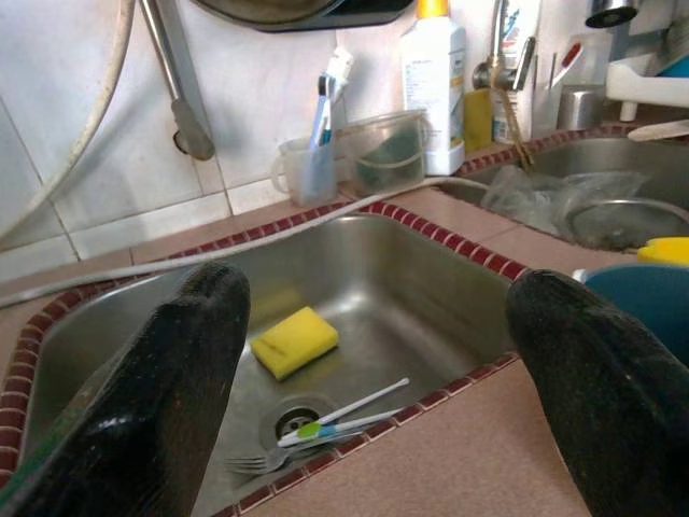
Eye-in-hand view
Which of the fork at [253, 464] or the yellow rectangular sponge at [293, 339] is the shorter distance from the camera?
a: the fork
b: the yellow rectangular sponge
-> a
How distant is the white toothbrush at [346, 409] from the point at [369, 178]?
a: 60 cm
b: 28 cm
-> b
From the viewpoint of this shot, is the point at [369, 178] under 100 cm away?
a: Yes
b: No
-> a
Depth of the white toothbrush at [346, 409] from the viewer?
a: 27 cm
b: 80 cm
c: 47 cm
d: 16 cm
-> c
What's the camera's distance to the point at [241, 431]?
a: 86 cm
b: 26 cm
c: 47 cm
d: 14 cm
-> c
